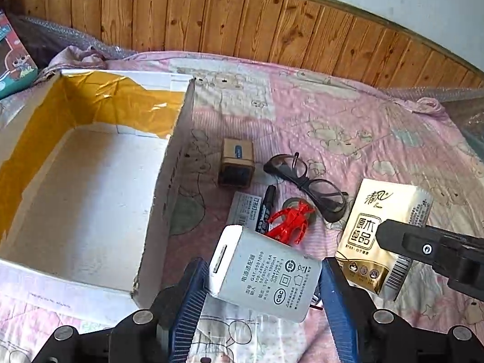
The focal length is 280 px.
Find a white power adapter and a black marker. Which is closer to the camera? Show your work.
White power adapter: pixel (263, 276), depth ~ 10.4 cm
Black marker: pixel (270, 201), depth ~ 38.6 cm
Comparison: 10.4 < 38.6
Answer: white power adapter
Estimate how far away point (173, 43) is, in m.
0.616
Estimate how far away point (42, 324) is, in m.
0.209
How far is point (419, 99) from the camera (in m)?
0.750
